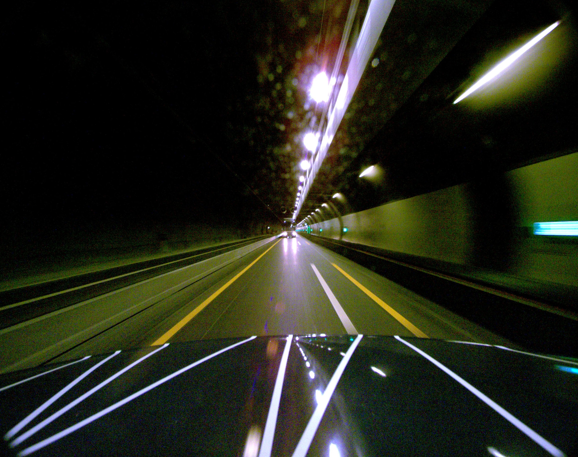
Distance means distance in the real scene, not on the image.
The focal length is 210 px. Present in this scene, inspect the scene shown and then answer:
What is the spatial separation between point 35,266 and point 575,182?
1707 centimetres

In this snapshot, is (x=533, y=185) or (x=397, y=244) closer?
(x=533, y=185)

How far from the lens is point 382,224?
47.9 ft

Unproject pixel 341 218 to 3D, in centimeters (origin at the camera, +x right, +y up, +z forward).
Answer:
(669, 131, 2611)

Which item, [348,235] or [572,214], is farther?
[348,235]

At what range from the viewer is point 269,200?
4220 centimetres

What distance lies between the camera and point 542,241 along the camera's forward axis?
5209mm

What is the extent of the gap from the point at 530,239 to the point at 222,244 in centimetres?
2546

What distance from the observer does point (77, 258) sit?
9980mm

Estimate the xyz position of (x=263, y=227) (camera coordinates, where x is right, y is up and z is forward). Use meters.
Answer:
(-9.06, 0.39, 75.60)

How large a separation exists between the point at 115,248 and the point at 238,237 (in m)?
27.6

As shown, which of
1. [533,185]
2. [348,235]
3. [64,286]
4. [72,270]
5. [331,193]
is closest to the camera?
[533,185]

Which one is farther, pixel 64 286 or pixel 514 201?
pixel 64 286

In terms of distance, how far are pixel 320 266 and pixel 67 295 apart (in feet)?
27.6

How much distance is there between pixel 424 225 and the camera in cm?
997

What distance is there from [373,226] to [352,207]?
417 centimetres

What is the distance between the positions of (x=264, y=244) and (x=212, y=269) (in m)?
14.3

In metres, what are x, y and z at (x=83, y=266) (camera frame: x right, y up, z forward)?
(-9.94, -1.84, 10.12)

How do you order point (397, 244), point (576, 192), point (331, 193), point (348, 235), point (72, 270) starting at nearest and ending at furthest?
point (576, 192)
point (72, 270)
point (397, 244)
point (331, 193)
point (348, 235)

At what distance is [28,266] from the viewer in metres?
8.16

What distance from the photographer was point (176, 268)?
32.7 ft

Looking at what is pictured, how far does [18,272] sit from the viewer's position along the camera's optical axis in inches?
308

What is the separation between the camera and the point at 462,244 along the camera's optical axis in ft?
25.3
